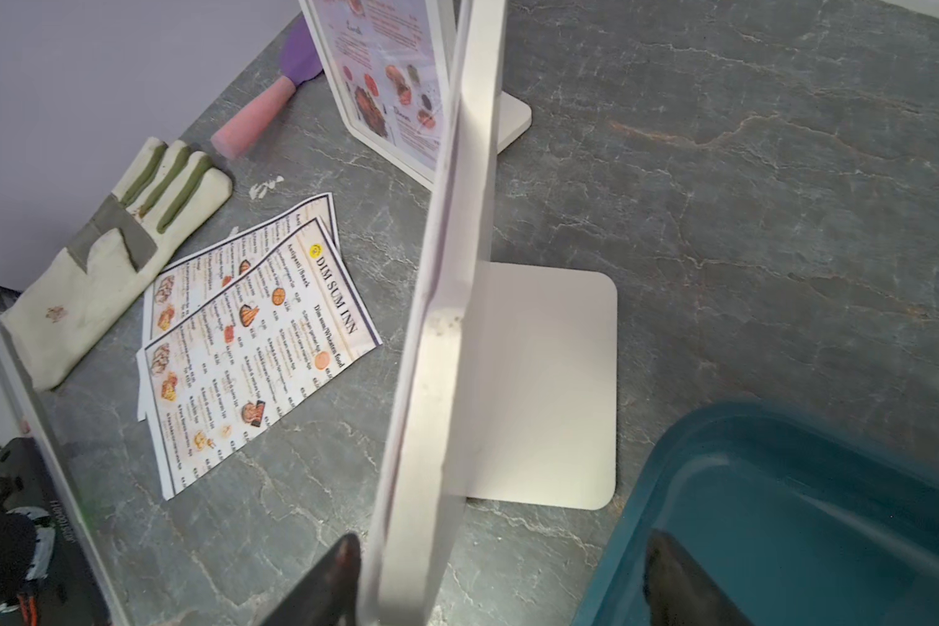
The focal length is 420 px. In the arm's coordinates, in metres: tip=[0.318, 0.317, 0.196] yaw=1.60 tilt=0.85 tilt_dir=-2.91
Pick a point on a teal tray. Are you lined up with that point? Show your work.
Teal tray: at (921, 595)
Going straight down, the gripper lands at: (567, 519)
Gap right in the image ~ 0.176 m
Gap up in the image ~ -0.030 m
Image right, in the arm's axes = (cos(yaw), sin(yaw)) = (cos(1.60), sin(1.60)) = (-0.029, 1.000)
Image up, in the arm's axes = (-sin(yaw), cos(yaw)) = (-1.000, -0.029)
Move = gap right * image right + gap up * image up = 0.176 * (-0.029, 1.000) + (-0.030) * (-1.000, -0.029) = (0.025, 0.177) m
Target = tip + move = (0.318, 0.317) + (0.025, 0.177) = (0.343, 0.494) m
Distance to move = sqrt(0.025**2 + 0.177**2) = 0.179 m
Lined up (within 0.02 m)? 0.179 >= 0.02, so no
